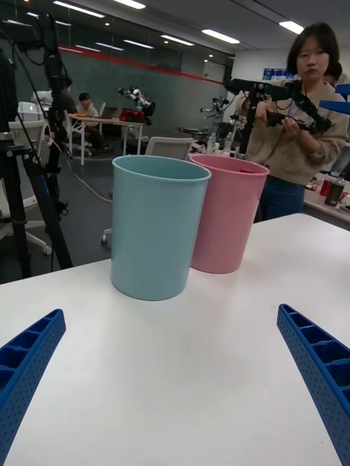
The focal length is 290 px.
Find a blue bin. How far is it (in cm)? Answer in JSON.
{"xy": [157, 214], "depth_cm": 39.4}
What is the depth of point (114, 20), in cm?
468.1
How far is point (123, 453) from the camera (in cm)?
26.0
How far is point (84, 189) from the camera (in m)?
3.29
